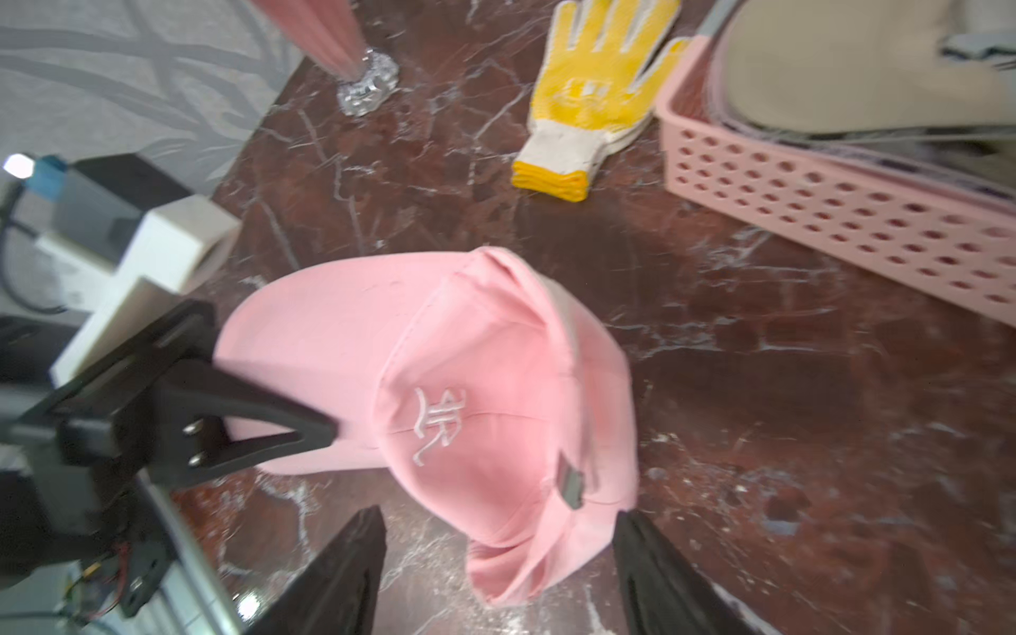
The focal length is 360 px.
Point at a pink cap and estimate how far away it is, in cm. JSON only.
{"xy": [463, 369], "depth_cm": 20.8}
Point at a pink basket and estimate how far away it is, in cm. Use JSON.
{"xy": [869, 201], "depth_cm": 19.3}
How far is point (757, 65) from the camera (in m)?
0.210
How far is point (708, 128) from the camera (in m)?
0.220
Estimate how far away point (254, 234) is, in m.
0.495
